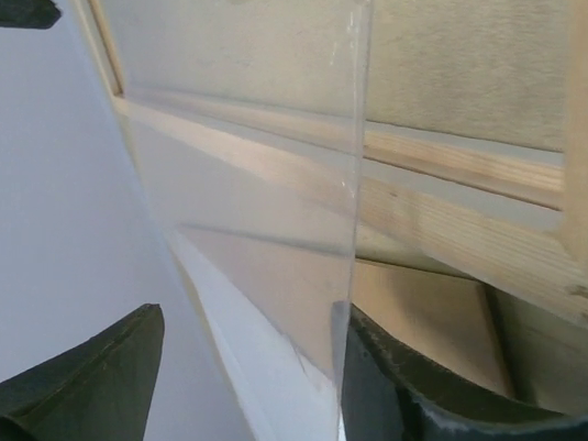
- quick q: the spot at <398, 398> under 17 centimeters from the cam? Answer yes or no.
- Yes.
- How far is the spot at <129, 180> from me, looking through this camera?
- Roughly 65 centimeters.
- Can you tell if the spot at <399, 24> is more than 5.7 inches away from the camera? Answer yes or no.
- No.
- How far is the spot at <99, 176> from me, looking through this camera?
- The depth is 64 centimeters.
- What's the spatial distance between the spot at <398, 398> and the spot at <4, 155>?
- My estimate is 66 centimeters.
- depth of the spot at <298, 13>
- Looks like 15 centimeters.
